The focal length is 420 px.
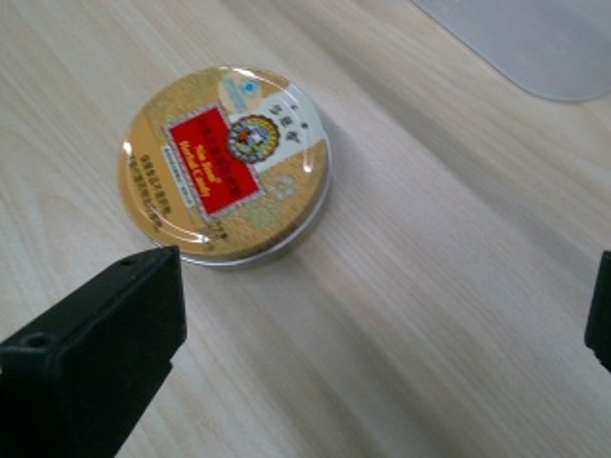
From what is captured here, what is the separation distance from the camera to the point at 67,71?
0.188 m

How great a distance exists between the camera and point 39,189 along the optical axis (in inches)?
6.72

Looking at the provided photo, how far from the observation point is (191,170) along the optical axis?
13.9cm

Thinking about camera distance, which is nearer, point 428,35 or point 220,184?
point 220,184

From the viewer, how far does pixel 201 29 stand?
187 mm

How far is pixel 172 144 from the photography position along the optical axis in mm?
143

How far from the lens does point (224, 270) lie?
0.494 ft

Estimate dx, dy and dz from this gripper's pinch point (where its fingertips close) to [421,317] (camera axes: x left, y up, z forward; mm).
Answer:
(-20, -23, 25)

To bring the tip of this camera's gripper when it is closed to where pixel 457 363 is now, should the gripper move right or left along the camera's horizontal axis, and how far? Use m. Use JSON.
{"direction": "right", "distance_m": 0.030}

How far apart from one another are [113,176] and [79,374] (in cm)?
12.3

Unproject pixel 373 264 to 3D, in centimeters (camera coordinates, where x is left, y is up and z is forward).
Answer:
(-2.4, -1.2, 14.4)

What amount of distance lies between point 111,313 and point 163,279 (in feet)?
0.049

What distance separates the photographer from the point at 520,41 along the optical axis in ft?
0.541

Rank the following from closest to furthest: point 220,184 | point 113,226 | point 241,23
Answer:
point 220,184
point 113,226
point 241,23

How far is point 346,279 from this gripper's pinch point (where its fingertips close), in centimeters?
3.5

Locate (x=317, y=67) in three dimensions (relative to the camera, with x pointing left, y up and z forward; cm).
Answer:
(-0.5, 6.7, 17.3)

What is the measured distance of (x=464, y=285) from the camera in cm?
13.8

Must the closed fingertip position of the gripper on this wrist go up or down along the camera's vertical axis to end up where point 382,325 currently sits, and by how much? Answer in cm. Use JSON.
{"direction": "down", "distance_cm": 2.6}

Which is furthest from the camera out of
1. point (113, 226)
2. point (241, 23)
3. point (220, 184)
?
point (241, 23)

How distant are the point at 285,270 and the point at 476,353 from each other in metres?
0.070

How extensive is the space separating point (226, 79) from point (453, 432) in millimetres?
139

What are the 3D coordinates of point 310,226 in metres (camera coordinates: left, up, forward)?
(-0.002, 0.001, 0.146)

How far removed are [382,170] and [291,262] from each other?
0.048 meters

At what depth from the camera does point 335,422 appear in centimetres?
13.0

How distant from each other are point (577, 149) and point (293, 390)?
13.5 cm

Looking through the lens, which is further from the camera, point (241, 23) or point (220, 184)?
point (241, 23)

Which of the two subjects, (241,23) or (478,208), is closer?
(478,208)
